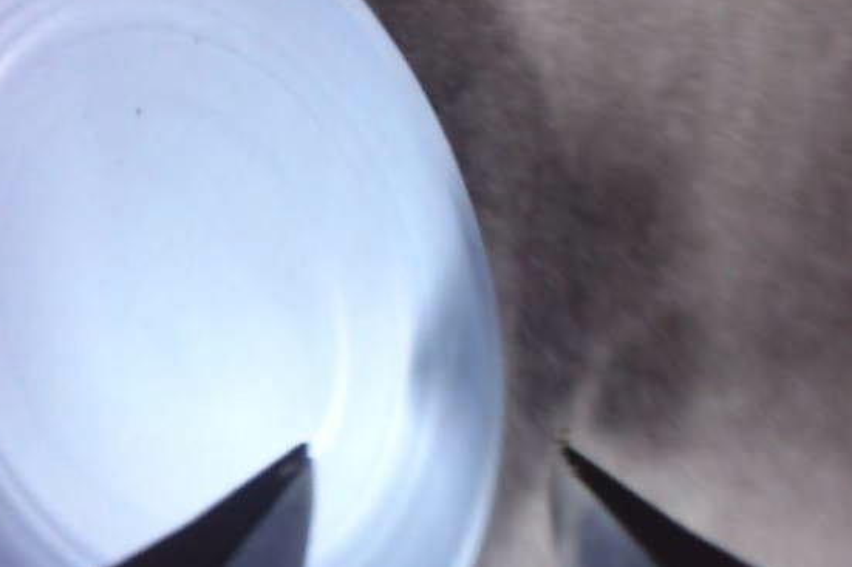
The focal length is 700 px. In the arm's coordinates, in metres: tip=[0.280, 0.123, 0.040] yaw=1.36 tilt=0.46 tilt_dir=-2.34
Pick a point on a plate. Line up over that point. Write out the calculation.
Plate: at (158, 297)
Going straight down, the gripper lands at: (494, 445)
Error right in the image ≈ -0.087 m
Error up in the image ≈ 0.029 m
Image right, in the arm's axes = (cos(yaw), sin(yaw)) = (cos(1.36), sin(1.36)) = (0.209, 0.978)
Image up, in the arm's axes = (-sin(yaw), cos(yaw)) = (-0.978, 0.209)
Move = error right × image right + error up × image up = -0.087 × (0.209, 0.978) + 0.029 × (-0.978, 0.209) = (-0.047, -0.079) m
New position = tip + move = (0.280, 0.123) + (-0.047, -0.079) = (0.233, 0.044) m
Length of the move = √((-0.047)² + (-0.079)²) = 0.092 m
Lined up before moving (within 0.02 m)? 0.092 ≥ 0.02, so no
